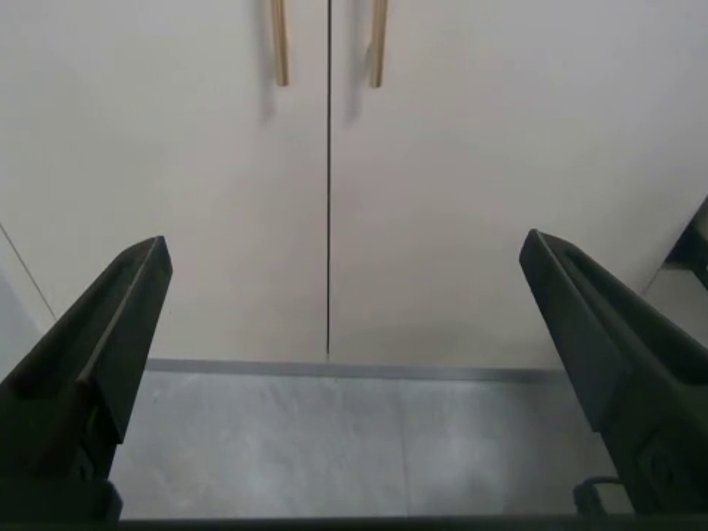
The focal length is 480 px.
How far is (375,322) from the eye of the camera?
649 millimetres

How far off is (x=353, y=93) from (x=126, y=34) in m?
0.198

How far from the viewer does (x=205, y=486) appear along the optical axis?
0.663 meters

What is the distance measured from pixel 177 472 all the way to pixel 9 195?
0.436 m

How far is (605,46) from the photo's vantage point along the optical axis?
40.9 centimetres

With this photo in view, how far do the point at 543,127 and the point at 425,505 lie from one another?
1.676 ft

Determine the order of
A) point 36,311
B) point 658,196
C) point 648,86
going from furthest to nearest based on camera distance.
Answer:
1. point 36,311
2. point 658,196
3. point 648,86

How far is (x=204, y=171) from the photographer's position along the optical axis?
48.2 cm

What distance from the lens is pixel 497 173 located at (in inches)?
19.33

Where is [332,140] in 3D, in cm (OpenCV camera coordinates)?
(-2.3, -11.8, 46.3)

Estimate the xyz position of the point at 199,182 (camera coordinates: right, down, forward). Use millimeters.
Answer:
(-162, -86, 490)

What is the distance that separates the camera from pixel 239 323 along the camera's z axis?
64.7 centimetres

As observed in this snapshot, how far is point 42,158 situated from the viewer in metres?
0.466

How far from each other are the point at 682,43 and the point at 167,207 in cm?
49.0

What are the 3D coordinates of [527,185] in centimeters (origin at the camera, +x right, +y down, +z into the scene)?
(17.1, -8.0, 50.1)

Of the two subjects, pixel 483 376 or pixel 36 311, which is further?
pixel 483 376

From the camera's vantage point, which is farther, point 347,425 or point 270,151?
point 347,425

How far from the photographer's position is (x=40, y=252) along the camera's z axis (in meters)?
0.551

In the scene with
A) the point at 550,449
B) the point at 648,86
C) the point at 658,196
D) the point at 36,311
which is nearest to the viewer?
the point at 648,86

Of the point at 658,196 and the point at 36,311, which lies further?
the point at 36,311

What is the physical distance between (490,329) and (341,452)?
0.931 ft

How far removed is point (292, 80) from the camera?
0.421 meters

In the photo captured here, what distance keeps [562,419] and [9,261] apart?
822 mm
